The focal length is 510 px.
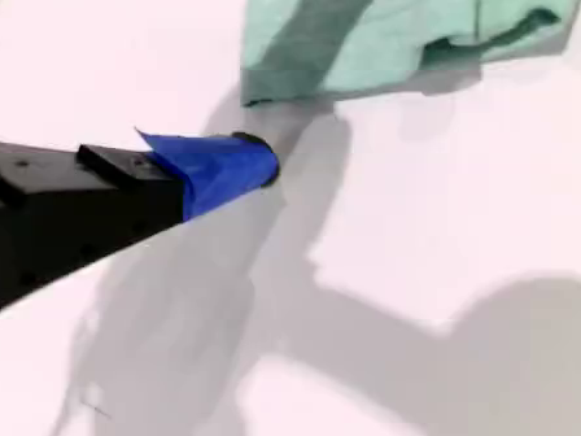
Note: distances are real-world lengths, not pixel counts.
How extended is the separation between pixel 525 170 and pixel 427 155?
0.051 ft

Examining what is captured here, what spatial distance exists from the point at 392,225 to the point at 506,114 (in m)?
0.03

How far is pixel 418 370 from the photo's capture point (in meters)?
0.08

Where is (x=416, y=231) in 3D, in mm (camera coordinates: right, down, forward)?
(21, 2, 82)

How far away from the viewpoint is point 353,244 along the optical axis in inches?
3.54

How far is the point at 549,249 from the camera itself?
70mm

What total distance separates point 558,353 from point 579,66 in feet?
0.13

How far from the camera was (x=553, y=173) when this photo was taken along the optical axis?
0.230 ft

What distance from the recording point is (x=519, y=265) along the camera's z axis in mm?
72

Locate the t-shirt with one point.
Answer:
(406, 0)

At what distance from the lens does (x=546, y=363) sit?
6.8 centimetres

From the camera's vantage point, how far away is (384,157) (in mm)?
87

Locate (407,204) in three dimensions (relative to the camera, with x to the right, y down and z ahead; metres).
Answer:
(0.019, -0.002, 0.084)

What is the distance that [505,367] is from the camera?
2.83 inches

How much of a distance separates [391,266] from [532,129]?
3.0 cm
